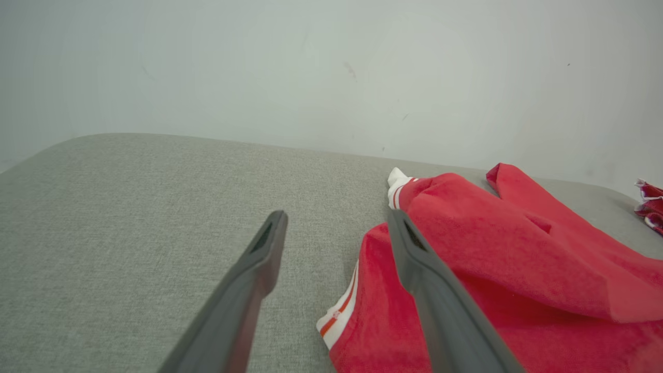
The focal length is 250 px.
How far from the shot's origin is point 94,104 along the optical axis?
0.537 metres

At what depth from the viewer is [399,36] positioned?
20.89 inches

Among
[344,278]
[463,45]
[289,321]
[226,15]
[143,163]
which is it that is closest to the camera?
[289,321]

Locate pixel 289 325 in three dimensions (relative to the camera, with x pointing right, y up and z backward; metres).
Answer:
(-0.024, -0.085, -0.148)

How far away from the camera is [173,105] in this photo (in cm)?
55.7

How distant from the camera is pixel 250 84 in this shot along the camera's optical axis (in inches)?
21.63

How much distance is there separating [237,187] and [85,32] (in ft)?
1.690

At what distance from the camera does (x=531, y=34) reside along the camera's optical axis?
55.5cm

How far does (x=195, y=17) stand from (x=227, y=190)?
0.417 meters

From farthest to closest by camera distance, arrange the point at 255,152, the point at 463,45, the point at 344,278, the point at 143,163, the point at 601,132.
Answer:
the point at 601,132, the point at 463,45, the point at 255,152, the point at 143,163, the point at 344,278

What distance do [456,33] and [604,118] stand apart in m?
0.555

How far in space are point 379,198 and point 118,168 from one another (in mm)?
274

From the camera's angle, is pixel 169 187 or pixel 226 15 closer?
pixel 169 187

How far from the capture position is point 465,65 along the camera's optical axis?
1.895 feet

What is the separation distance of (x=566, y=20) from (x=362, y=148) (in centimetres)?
54.1

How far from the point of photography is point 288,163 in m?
0.321

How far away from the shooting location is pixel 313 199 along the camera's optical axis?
25.4cm

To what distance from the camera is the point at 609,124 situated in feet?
2.332

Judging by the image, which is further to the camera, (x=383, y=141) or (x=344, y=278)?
(x=383, y=141)

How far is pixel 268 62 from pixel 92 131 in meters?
0.438

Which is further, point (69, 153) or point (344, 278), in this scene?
point (69, 153)

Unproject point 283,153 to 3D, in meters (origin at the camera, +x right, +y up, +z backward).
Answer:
(-0.066, 0.037, -0.357)

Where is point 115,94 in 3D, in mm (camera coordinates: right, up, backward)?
(-458, 182, -530)
